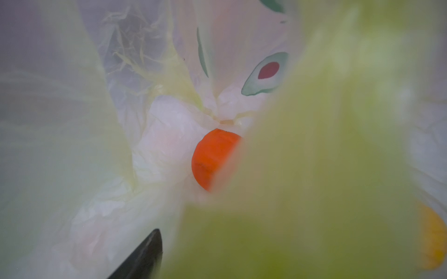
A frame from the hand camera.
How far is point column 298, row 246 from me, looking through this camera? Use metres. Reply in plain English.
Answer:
The range from the camera to point column 298, row 246 is 0.182 meters.
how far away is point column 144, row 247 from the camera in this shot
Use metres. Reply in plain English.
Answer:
Measured from the camera, point column 144, row 247 is 0.074 meters away.
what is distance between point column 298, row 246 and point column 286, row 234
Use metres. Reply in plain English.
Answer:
In the real scene, point column 298, row 246 and point column 286, row 234 are separated by 0.016 meters, point to point.
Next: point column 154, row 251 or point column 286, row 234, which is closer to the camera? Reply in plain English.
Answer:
Of point column 154, row 251 and point column 286, row 234, nearest the camera position is point column 154, row 251.
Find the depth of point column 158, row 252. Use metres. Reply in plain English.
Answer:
From the lens, point column 158, row 252 is about 0.083 meters away.
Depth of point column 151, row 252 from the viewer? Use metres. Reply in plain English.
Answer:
The distance between the lens and point column 151, row 252 is 0.075 meters.
